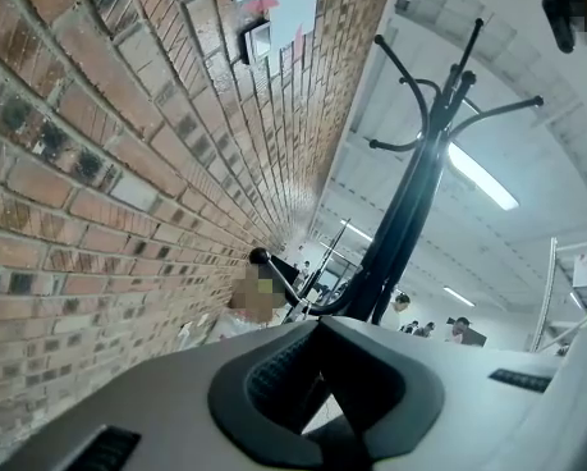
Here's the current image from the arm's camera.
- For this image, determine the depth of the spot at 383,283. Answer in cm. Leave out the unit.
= 21.1
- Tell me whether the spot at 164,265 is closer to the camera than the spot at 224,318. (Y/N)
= Y
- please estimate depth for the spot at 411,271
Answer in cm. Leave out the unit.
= 409.9
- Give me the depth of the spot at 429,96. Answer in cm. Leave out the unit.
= 114.6
